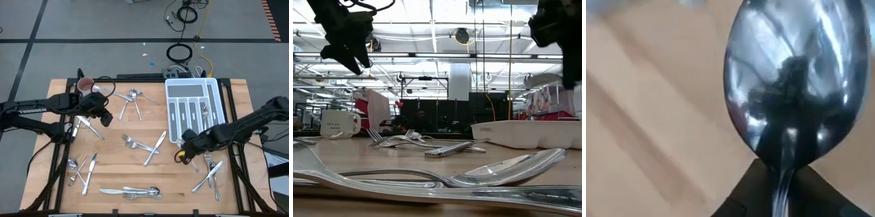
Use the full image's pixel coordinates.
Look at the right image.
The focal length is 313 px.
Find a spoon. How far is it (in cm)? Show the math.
Pixel: (797, 56)
Opposite edges: (731, 117), (857, 117)
Size in the image = 857 - 731 = 126 px
Actual size ≈ 3.3 cm
Depth = focal length * actual size / size in the image = 313 * 3.3 / 126 = 8.2 cm
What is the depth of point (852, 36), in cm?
7.7
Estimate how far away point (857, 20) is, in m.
0.08
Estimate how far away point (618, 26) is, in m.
0.24
